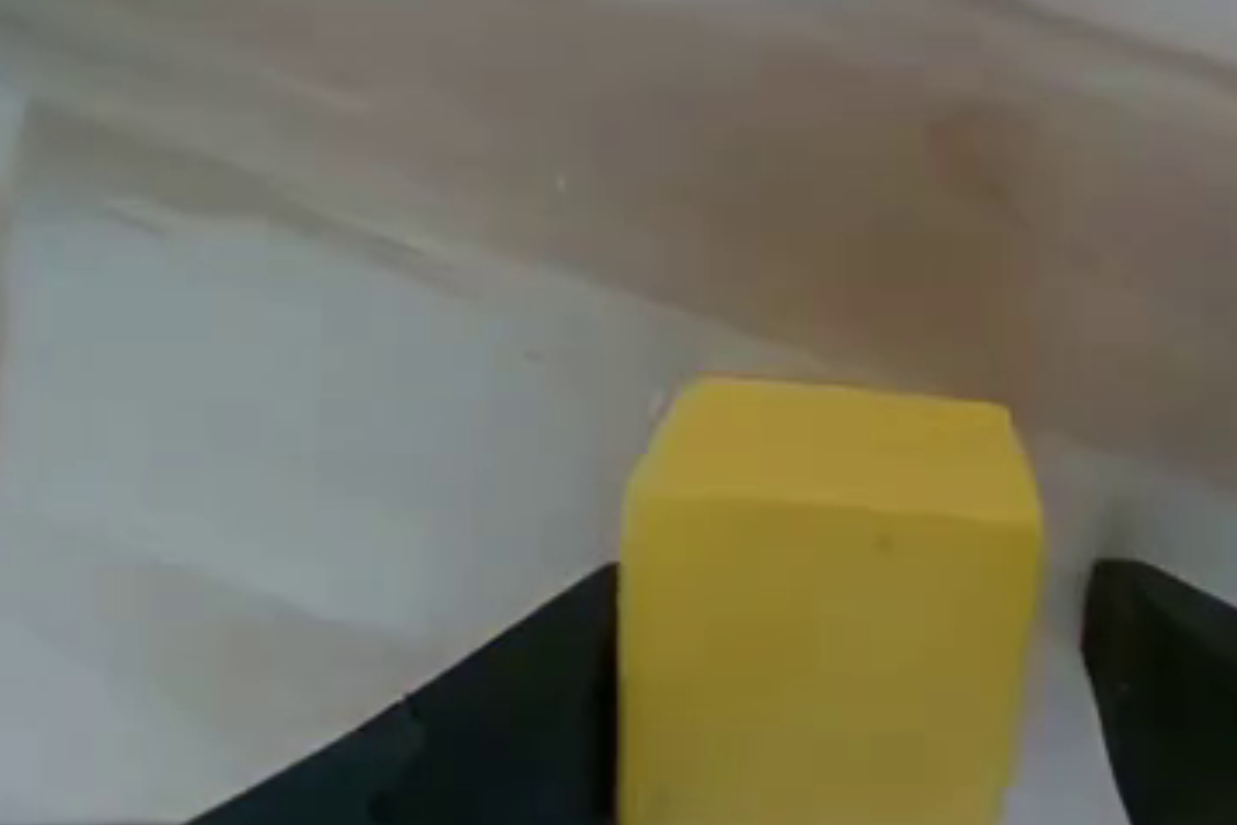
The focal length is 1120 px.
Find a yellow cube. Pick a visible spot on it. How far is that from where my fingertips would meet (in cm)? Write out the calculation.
Where the fingertips would meet: at (887, 608), depth ~ 10.9 cm
Yellow cube: at (833, 528), depth ~ 7.8 cm
Forward = object depth - fingertip depth = 7.8 - 10.9 = -3.1 cm
Right of the fingertips ~ -0.7 cm
Down from the fingertips ~ -1.1 cm
Distance = sqrt(forward**2 + right**2 + down**2) = sqrt((-3.1)**2 + (-0.7)**2 + (-1.1)**2) = 3.4 cm
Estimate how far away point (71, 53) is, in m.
0.105
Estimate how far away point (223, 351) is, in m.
0.112
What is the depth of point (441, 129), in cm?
10.3
